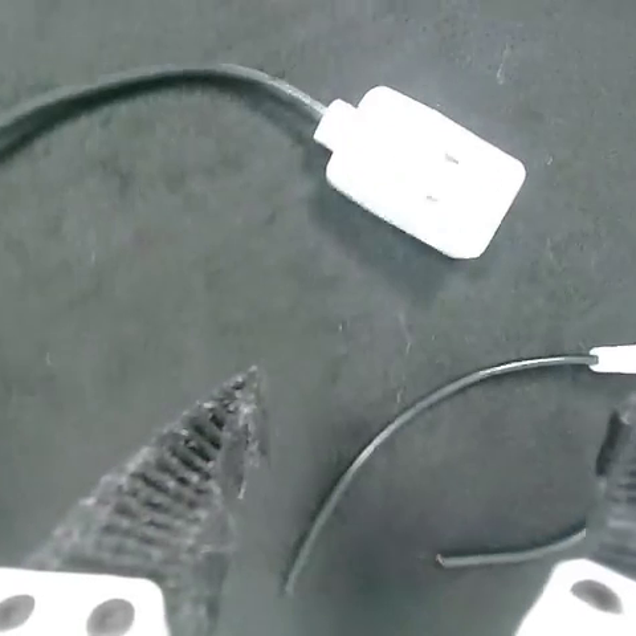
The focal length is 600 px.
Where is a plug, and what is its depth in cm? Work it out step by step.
Pixel: (412, 166)
Opposite edges: (324, 117), (503, 218)
Apparent size = √((503 - 324)² + (218 - 117)²) = 206 px
Actual size ≈ 5.9 cm
Distance = focal length · actual size / apparent size = 600 · 5.9 / 206 = 17.2 cm
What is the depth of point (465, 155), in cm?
16.8
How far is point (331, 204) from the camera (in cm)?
18.2
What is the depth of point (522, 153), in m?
0.192
